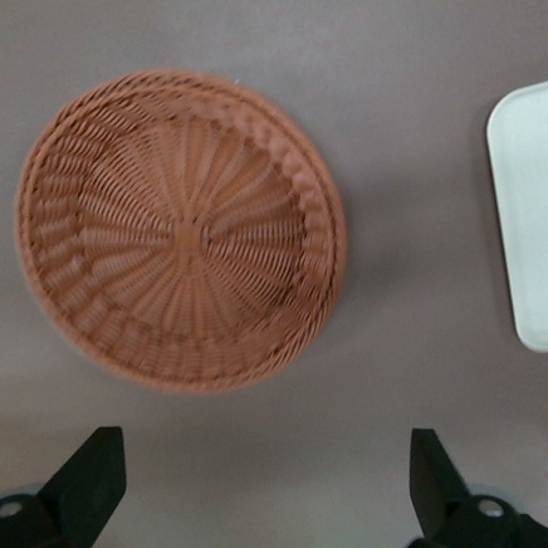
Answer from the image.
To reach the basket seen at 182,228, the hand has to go left.
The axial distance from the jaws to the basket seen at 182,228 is 319 mm.
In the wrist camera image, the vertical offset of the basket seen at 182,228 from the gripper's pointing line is 50 mm up.
